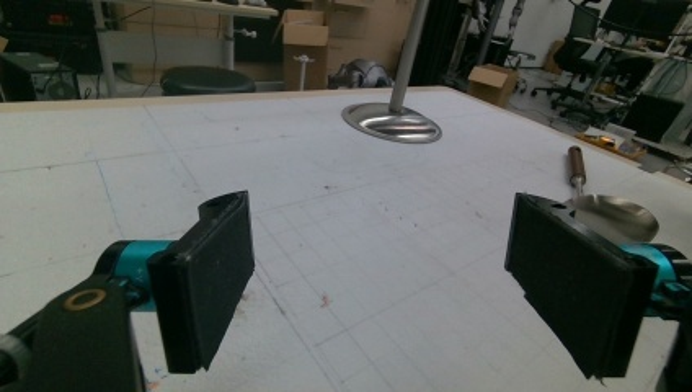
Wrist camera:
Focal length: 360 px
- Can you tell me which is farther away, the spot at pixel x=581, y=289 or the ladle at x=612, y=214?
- The ladle at x=612, y=214
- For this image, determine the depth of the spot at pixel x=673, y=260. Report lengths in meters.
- 0.070 meters
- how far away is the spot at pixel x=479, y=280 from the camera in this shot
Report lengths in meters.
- 0.259 meters
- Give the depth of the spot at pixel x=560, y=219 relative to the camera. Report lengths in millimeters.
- 79 millimeters
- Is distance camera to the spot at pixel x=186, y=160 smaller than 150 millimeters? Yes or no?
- No
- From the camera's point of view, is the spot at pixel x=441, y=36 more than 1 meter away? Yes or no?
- Yes
